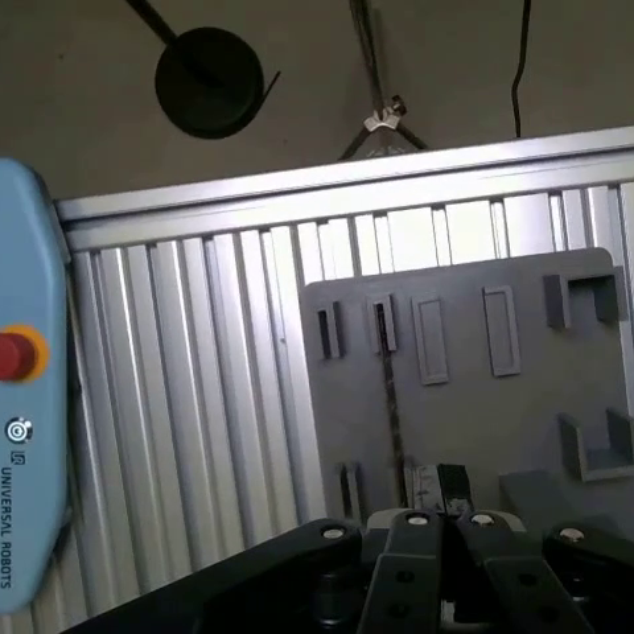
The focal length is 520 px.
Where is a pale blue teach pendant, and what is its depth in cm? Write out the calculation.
Location: (9, 396)
Edges: (20, 164), (20, 606)
Span in the image = 606 - 164 = 442 px
Physical span: about 28.4 cm
Depth = focal length * physical span / span in the image = 520 * 28.4 / 442 = 33.4 cm
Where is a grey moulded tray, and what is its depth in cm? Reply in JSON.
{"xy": [501, 410], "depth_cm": 34.7}
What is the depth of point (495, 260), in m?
0.342
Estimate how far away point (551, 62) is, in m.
1.119
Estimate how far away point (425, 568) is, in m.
0.092
